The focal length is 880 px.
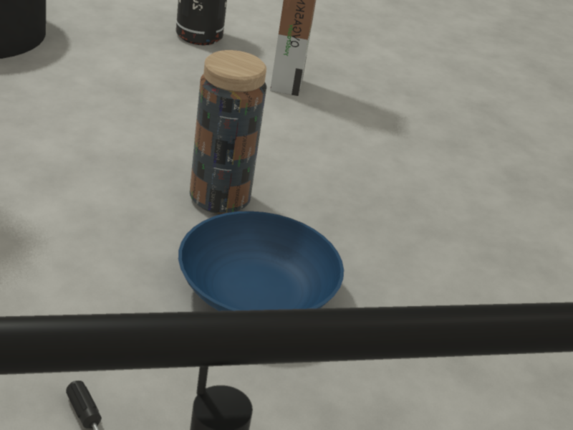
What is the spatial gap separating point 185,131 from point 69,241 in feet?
0.761

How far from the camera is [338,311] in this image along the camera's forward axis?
10.49 inches

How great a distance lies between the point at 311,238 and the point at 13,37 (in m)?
0.482

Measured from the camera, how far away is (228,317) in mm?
257

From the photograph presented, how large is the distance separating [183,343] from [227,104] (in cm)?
54.6

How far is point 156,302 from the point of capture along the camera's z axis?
0.741 meters

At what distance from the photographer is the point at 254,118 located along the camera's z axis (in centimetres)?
79.9

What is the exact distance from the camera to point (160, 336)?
0.817ft

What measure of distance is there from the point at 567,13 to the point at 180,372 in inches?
40.97

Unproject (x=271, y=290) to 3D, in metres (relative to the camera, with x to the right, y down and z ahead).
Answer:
(-0.013, 0.066, 0.768)

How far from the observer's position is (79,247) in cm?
78.4

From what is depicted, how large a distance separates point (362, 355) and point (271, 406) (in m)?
0.413

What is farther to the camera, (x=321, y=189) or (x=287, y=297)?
(x=321, y=189)

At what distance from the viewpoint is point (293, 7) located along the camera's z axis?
1.013 metres

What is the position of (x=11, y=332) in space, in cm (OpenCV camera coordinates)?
(-7.5, 3.2, 24.1)

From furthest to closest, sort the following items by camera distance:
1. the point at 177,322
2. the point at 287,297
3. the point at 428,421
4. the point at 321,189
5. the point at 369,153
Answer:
the point at 369,153, the point at 321,189, the point at 287,297, the point at 428,421, the point at 177,322

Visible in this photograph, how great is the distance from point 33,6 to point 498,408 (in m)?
0.707

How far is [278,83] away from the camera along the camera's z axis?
107.0 cm

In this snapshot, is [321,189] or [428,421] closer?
[428,421]

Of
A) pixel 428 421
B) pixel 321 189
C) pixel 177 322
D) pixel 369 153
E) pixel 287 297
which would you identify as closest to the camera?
pixel 177 322

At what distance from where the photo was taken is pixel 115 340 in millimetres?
246

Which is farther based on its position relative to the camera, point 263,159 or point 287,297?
point 263,159

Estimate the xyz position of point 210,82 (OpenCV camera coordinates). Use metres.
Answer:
(-0.067, -0.117, 0.780)
